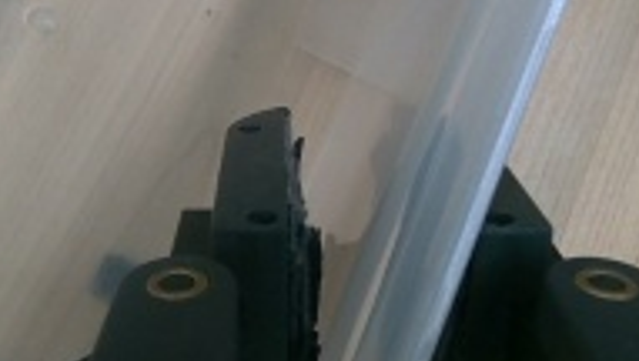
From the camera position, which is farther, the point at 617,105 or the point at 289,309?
the point at 617,105

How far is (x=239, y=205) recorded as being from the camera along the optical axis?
0.287 ft

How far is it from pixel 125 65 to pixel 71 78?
12mm

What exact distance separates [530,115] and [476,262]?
0.102m

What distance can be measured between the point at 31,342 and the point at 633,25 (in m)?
0.161

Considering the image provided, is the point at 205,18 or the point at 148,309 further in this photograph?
the point at 205,18

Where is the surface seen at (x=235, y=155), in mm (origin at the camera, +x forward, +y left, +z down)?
(100, 12, -3)

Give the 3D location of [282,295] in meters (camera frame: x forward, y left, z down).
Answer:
(0.084, 0.004, 0.013)

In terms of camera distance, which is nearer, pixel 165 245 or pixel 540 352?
pixel 540 352

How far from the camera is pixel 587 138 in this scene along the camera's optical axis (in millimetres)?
178

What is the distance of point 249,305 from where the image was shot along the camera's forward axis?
0.084 meters

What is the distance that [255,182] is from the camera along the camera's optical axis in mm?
93

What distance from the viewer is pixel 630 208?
0.582 ft

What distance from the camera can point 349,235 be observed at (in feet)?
0.542

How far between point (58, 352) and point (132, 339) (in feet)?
0.320

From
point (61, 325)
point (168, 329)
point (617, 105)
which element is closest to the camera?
point (168, 329)

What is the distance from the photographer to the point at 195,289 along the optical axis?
0.076 meters

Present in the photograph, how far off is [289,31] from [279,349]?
101mm

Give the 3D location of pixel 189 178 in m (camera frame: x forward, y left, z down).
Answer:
(0.163, 0.029, 0.000)

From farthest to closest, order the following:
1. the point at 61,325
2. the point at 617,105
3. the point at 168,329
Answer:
the point at 617,105 → the point at 61,325 → the point at 168,329

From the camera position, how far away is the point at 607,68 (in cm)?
18.1

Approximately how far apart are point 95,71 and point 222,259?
0.310 feet

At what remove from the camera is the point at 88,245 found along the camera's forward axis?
0.158 m
